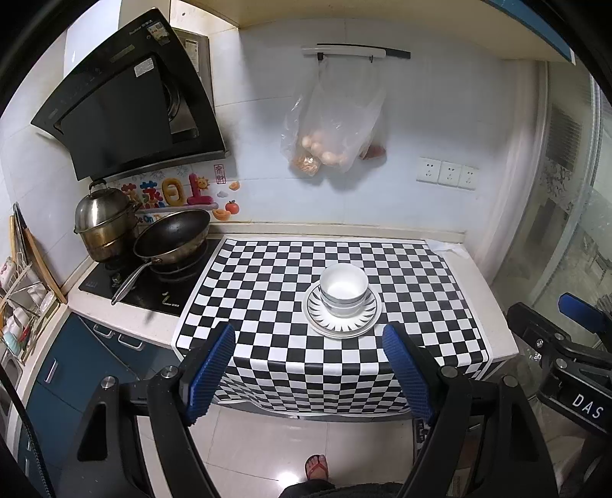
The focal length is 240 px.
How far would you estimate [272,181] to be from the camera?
0.79m

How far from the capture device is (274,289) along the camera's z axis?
67.1 cm

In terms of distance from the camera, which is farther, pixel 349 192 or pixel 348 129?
pixel 349 192

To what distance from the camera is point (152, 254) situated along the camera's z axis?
694 millimetres

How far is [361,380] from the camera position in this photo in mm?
489

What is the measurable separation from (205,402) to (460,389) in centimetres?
9.7

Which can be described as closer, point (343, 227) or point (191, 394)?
point (191, 394)

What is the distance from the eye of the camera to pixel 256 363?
491 mm

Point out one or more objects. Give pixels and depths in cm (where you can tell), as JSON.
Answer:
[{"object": "black-and-white checkered cloth", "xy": [267, 276], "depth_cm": 71.5}, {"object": "dark long-handled frying pan", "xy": [172, 238], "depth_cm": 78.3}, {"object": "black glass cooktop", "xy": [152, 295]}, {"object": "black angled range hood", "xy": [129, 114]}, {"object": "wall rail", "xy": [355, 52]}, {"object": "lidded stainless steel pot", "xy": [103, 222]}]

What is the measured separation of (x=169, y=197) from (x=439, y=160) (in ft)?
3.47

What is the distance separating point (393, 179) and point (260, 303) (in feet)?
1.92

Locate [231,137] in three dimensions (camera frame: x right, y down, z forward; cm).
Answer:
(-25.7, -40.8, 68.9)

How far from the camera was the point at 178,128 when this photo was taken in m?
0.59

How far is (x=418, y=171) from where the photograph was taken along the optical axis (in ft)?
2.29

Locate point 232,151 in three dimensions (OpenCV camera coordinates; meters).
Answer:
(-0.262, -0.372, 0.722)

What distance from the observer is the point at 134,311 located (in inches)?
22.98

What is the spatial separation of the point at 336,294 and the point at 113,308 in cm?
74.2
